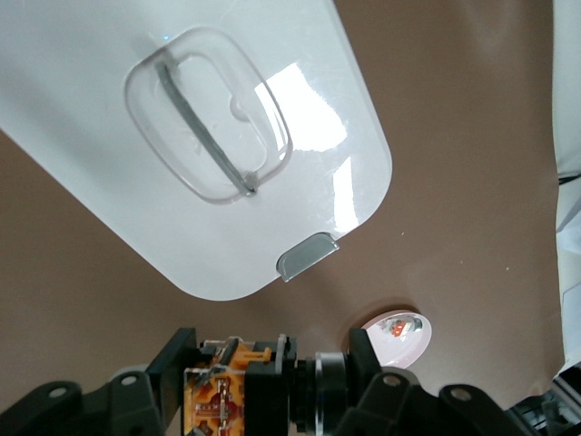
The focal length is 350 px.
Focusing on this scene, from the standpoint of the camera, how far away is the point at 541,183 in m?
0.61

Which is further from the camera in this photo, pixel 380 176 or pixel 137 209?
pixel 380 176

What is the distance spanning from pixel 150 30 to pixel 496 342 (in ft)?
3.05

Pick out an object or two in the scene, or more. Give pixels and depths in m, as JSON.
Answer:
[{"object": "switch", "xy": [243, 391], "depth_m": 0.129}]

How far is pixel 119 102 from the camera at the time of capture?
23.9 cm

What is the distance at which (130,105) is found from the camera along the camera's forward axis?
0.795 feet

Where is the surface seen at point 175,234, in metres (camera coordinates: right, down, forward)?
(-0.100, 0.011, 0.299)

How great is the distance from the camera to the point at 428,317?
2.314 ft

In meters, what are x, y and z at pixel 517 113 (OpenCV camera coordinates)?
(0.337, -0.163, 0.523)

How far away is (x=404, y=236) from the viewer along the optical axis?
581 mm

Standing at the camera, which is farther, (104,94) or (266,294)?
(266,294)

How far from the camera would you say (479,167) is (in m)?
0.55

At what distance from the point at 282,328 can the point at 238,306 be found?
98 millimetres

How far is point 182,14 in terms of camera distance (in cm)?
22.4

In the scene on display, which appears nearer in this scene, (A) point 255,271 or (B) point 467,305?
(A) point 255,271

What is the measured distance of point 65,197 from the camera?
405 mm

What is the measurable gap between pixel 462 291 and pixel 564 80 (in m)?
0.40

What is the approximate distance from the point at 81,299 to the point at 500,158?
65.7 cm
